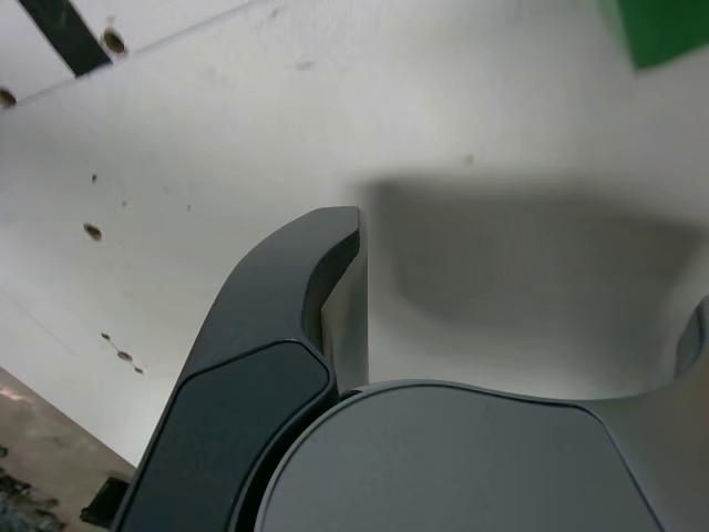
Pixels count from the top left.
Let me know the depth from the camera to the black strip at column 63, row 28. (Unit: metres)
The depth of the black strip at column 63, row 28 is 0.146 m.
